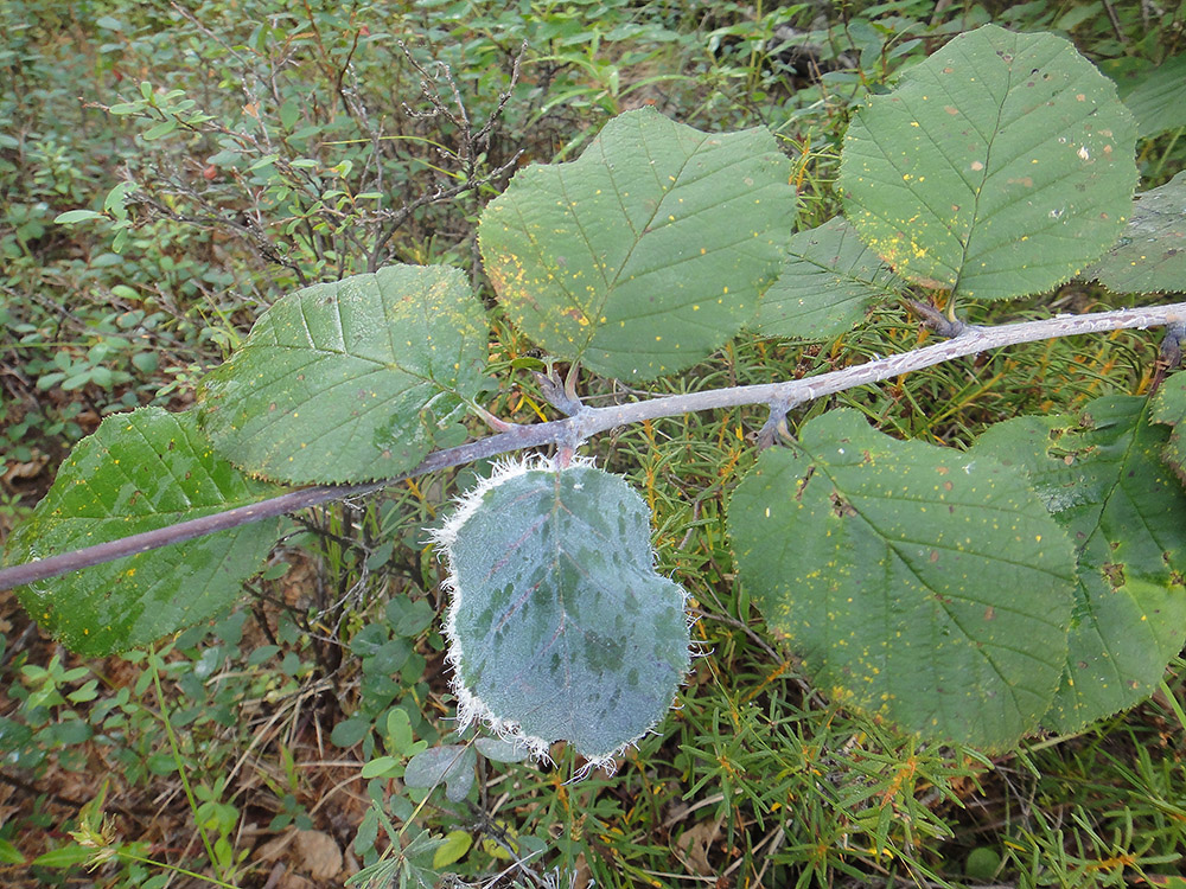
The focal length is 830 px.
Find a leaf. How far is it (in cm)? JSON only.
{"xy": [909, 579], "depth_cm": 20.2}
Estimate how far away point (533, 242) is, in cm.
22.2
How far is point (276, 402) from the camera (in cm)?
20.7
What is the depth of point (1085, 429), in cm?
24.5
